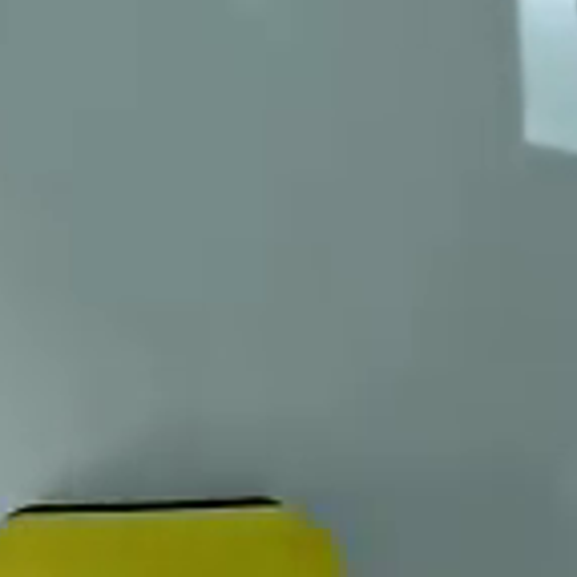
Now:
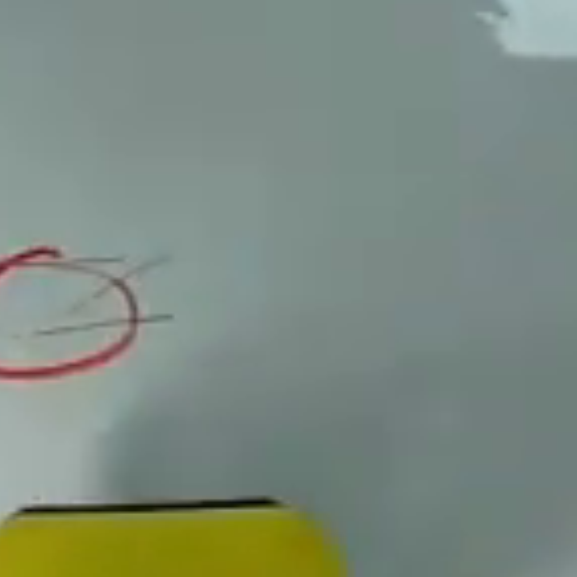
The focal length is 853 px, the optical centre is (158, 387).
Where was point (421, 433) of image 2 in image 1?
hidden
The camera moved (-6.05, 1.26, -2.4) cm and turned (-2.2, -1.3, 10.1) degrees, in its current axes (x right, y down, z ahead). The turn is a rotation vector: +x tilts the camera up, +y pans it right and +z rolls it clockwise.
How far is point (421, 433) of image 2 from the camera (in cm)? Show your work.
Match in image 1: hidden, so can't triangulate
Depth ≈ 16.0 cm
